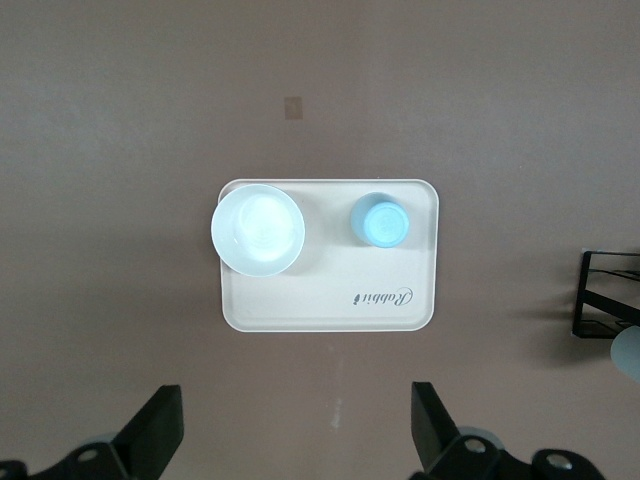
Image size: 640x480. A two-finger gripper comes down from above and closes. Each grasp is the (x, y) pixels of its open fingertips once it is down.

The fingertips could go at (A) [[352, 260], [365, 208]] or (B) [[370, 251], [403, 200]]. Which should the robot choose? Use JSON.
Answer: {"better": "B", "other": "finger_hits_object"}

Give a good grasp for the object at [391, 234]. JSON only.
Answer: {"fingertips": [[362, 247], [396, 194]]}

